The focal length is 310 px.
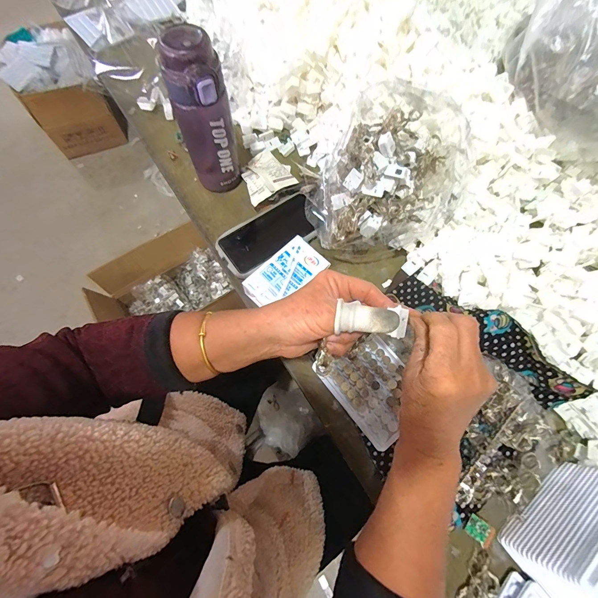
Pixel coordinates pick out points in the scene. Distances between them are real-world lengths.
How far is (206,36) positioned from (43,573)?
450 millimetres

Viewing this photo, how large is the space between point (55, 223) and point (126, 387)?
4.392 feet

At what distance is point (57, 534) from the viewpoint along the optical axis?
15.5 cm

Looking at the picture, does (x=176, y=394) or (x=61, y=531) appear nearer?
(x=61, y=531)

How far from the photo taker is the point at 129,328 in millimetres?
304

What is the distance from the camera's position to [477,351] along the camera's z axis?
0.831 ft

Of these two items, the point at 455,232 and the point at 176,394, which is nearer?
the point at 455,232

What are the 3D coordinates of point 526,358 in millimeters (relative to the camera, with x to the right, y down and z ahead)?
(283, 74, 381)

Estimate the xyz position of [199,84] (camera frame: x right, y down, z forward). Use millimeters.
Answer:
(-108, -231, 330)

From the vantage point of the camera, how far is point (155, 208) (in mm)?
1314

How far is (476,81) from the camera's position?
1.614 feet

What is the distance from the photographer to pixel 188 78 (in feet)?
1.087

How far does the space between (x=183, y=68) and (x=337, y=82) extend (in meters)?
0.271

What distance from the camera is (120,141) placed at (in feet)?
4.572

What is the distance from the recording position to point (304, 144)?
0.531 m

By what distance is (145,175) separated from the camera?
132.7 cm

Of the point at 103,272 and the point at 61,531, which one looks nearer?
the point at 61,531

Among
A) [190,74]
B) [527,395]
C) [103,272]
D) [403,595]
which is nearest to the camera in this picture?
[403,595]

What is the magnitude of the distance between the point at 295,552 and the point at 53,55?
68.27 inches

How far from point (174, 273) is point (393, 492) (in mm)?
954

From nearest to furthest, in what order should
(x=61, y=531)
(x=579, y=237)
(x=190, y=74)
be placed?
1. (x=61, y=531)
2. (x=190, y=74)
3. (x=579, y=237)

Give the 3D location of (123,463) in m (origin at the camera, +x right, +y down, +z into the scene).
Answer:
(-0.132, 0.124, 0.231)

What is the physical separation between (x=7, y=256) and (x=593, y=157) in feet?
5.722
